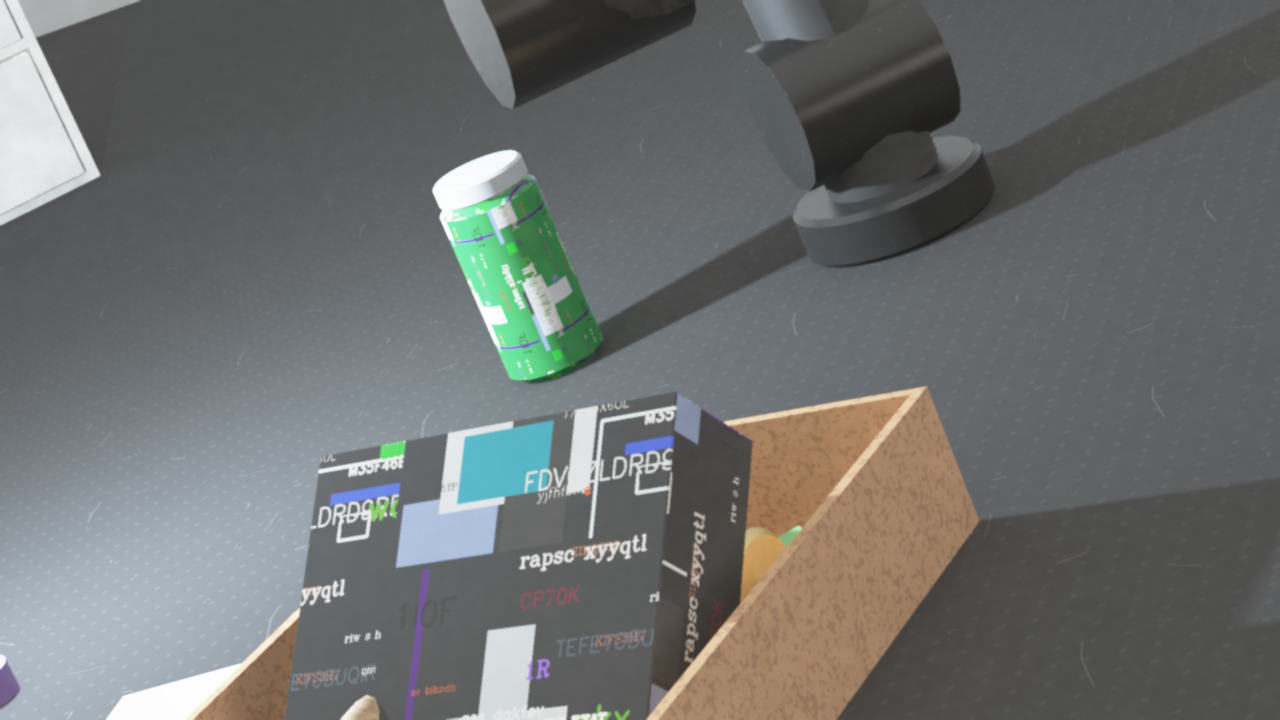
What's the distance from my viewpoint to the jar at (x=517, y=268)? Give it in centimeters. A rough figure will do. Format: JSON Answer: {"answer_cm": 189}
How far away from the viewer does point (x=889, y=66) sit? Give it in centimeters. A rough figure will do. Format: JSON Answer: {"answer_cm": 186}
Quick one: depth of point (x=472, y=506)? Give it in centimeters. A rough figure will do. Format: JSON Answer: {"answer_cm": 136}
